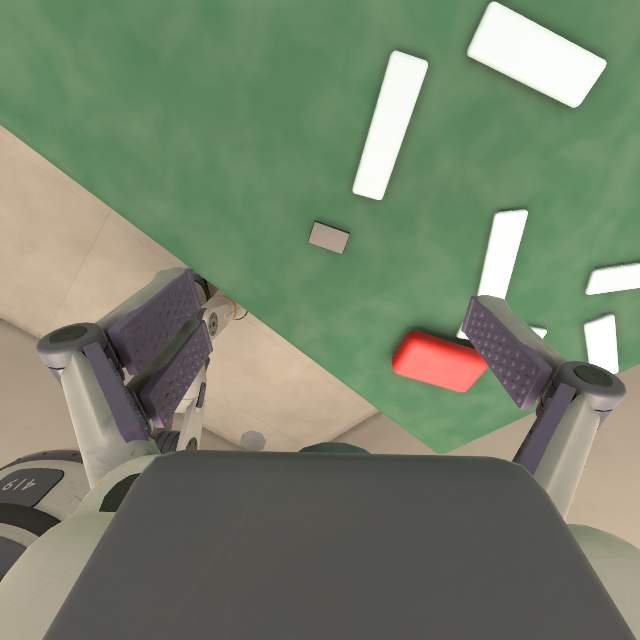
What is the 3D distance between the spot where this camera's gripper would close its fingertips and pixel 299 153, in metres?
0.17

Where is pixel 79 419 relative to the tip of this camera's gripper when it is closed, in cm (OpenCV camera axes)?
(-5.7, 2.5, -7.1)

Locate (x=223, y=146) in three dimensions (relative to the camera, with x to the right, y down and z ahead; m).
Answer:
(-0.080, -0.143, 0.237)

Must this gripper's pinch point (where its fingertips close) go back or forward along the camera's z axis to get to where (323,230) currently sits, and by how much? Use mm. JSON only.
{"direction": "forward", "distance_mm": 135}

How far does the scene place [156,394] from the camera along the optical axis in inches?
3.93

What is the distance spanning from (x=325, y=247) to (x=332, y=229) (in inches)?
0.72

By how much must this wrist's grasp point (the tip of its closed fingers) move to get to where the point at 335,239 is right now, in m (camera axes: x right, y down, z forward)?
(0.009, -0.073, 0.139)

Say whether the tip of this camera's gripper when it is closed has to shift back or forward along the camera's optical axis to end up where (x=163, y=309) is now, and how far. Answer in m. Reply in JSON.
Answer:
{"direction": "back", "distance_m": 0.028}

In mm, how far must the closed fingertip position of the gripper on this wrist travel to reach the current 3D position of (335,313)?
188

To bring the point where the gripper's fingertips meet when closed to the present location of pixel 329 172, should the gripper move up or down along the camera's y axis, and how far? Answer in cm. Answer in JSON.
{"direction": "up", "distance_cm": 12.2}

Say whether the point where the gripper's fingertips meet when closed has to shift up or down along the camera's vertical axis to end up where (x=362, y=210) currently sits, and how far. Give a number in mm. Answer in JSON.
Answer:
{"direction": "up", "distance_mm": 96}

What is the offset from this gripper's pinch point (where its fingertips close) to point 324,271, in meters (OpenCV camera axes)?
(-0.001, -0.046, 0.161)

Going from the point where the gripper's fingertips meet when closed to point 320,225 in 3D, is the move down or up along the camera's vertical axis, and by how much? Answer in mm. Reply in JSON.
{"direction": "up", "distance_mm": 84}

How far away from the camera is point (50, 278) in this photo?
1.19m

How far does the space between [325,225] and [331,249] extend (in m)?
0.02

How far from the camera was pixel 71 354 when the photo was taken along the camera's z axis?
0.08m

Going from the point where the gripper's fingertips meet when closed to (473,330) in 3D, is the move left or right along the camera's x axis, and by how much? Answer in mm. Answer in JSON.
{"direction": "right", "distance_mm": 60}

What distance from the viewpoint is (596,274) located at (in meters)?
0.28

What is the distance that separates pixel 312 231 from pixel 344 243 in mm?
32

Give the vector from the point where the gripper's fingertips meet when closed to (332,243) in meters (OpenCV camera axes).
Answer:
(0.006, -0.069, 0.141)
